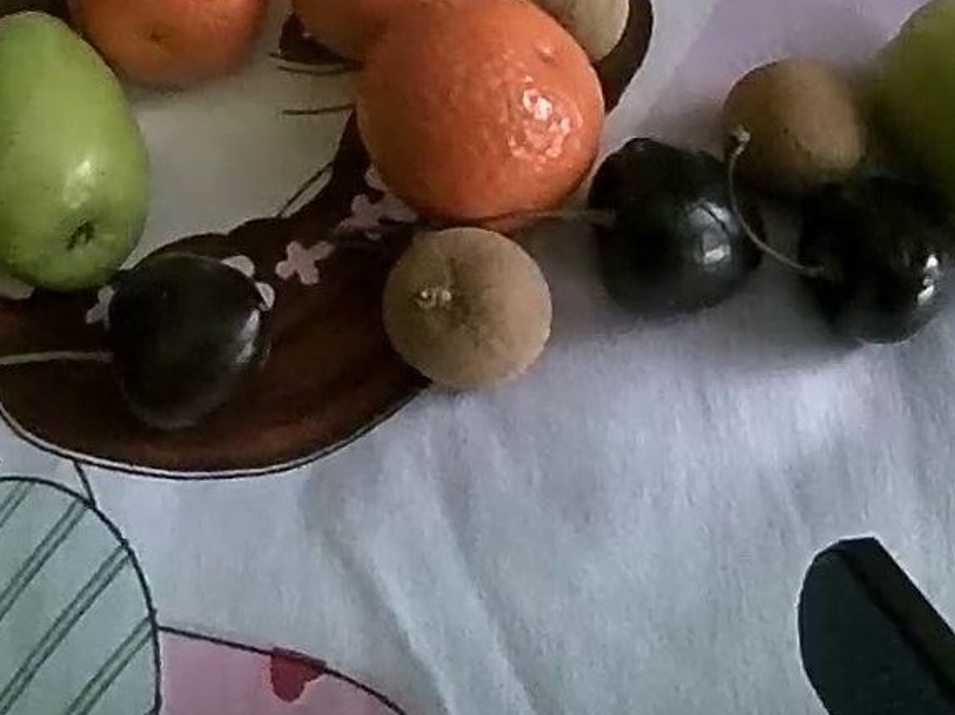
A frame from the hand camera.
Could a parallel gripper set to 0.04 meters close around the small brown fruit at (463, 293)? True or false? true
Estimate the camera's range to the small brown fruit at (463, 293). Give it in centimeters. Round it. ~16 centimeters
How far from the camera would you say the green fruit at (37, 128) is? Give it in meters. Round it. ~0.17 meters
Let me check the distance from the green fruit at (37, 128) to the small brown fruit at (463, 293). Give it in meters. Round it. ~0.08 meters
